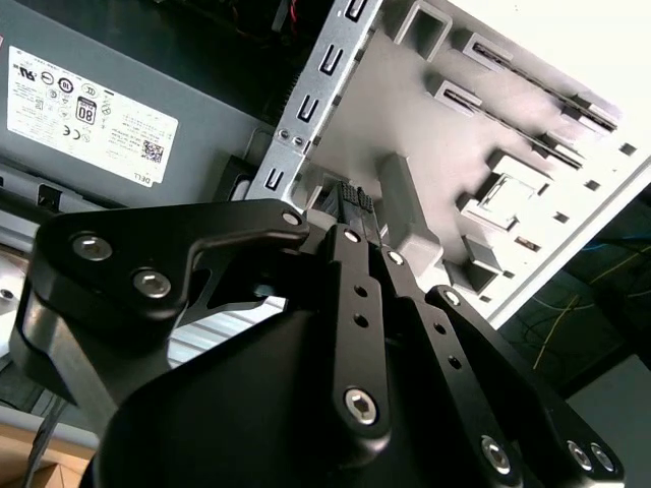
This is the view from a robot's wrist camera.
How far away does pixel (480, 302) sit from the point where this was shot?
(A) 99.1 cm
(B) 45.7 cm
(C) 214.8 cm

B

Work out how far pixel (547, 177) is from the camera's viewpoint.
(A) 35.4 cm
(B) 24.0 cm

A

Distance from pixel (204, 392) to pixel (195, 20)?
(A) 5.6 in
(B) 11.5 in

B

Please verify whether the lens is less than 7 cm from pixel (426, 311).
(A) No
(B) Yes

A

